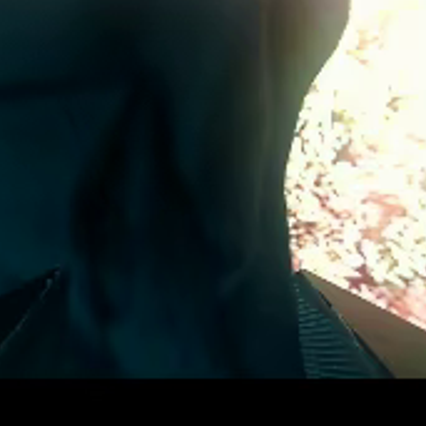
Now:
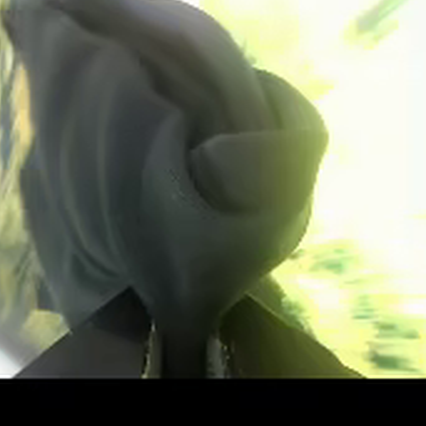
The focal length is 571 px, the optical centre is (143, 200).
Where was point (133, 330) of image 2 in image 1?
on the gripper
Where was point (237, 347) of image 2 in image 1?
on the gripper
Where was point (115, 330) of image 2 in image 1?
on the gripper
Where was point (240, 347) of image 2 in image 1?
on the gripper
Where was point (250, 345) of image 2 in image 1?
on the gripper
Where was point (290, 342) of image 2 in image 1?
on the gripper
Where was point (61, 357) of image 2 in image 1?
on the gripper
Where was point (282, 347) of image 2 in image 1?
on the gripper
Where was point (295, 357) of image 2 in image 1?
on the gripper
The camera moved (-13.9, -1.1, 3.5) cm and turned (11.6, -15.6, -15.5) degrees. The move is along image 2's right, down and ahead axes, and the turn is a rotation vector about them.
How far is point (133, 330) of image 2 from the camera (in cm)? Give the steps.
Same point in image 1: it moves with the camera, so can't triangulate
Depth by eye ≈ 11.9 cm
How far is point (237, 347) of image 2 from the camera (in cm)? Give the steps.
Same point in image 1: it moves with the camera, so can't triangulate
Depth by eye ≈ 11.6 cm
